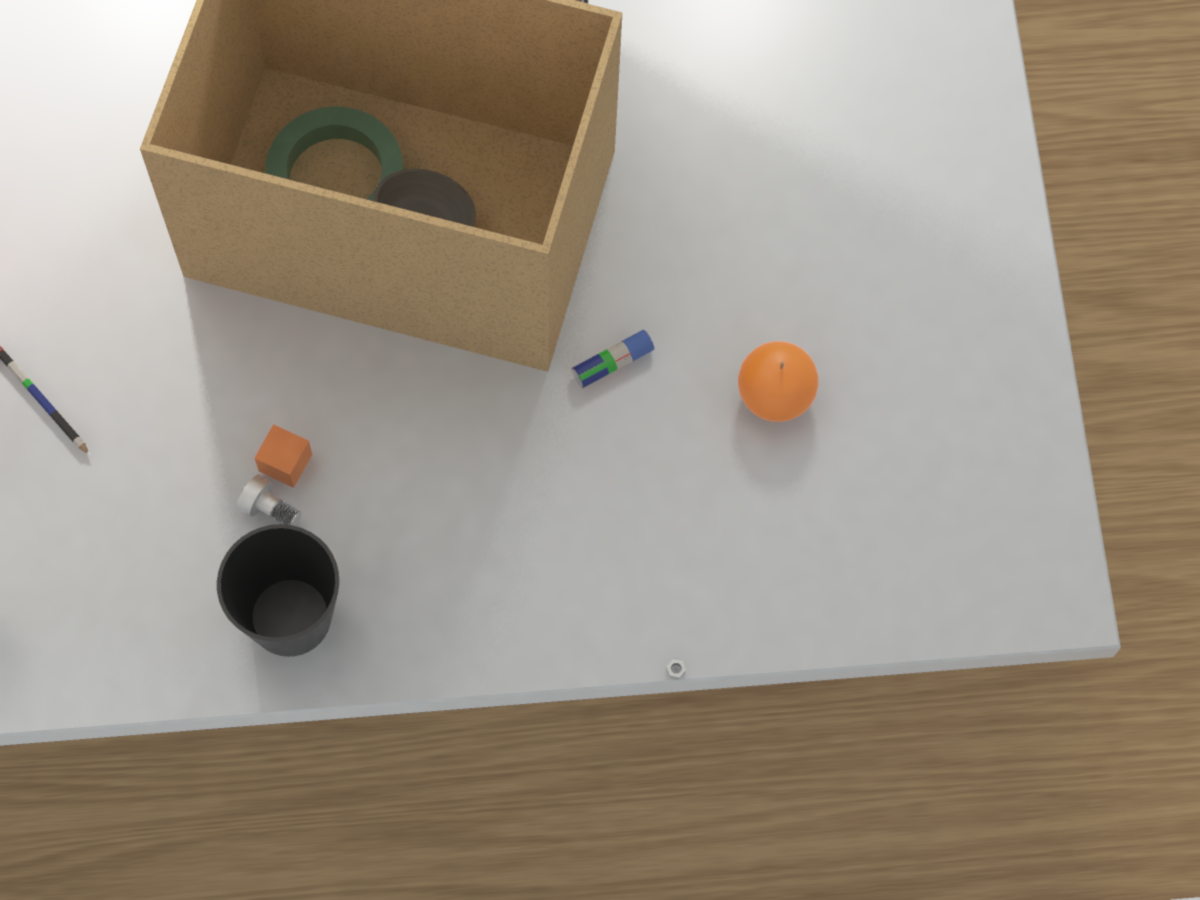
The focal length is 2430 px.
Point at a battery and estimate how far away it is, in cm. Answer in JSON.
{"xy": [613, 358], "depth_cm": 188.7}
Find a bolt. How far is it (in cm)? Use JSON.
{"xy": [266, 501], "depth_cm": 183.6}
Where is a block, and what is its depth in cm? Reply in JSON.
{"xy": [283, 455], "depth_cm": 184.1}
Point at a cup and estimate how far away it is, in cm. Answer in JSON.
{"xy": [280, 588], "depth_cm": 183.2}
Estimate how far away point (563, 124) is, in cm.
193.7
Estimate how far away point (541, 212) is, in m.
1.946
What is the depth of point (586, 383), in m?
1.886
